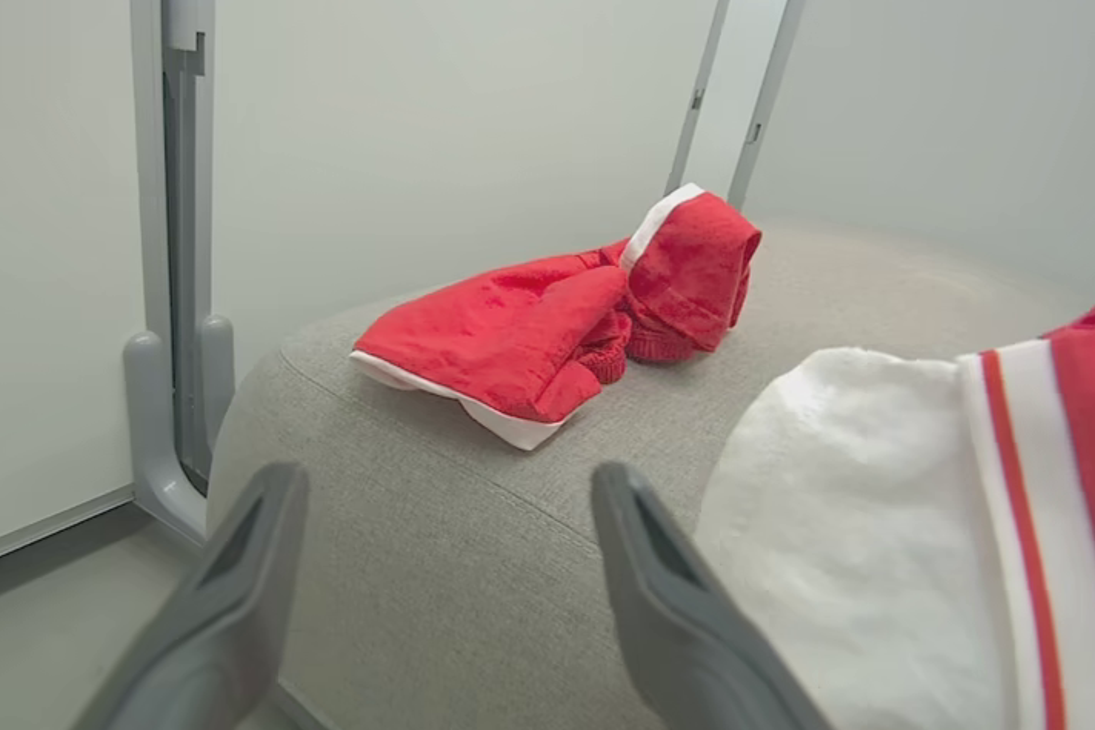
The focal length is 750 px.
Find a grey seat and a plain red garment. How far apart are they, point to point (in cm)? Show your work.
Grey seat: at (455, 687), depth: about 39.3 cm
Plain red garment: at (511, 341), depth: about 38.5 cm
Difference across the image: about 18.3 cm
Depth difference = 39.3 - 38.5 = 0.8 cm
Straight-line distance = sqrt(difference across the image^2 + depth difference^2) = sqrt(18.3^2 + 0.8^2) = 18.3 cm
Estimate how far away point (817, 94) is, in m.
1.24
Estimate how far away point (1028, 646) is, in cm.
14.3
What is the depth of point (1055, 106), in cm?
102.3
